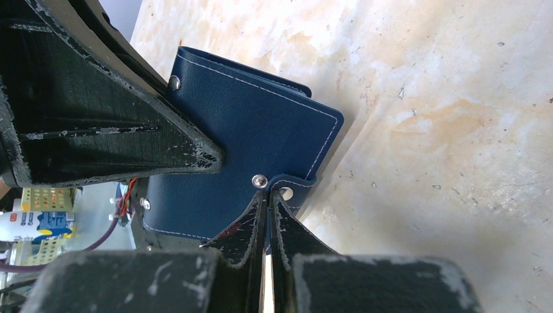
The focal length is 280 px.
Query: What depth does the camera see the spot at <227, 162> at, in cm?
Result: 14.3 cm.
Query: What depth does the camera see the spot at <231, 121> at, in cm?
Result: 13.4 cm.
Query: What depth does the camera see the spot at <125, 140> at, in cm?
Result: 12.3 cm.
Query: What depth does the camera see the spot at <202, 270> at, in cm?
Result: 3.2 cm.
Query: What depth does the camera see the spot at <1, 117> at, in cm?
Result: 9.6 cm.
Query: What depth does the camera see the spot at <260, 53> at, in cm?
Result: 22.1 cm.
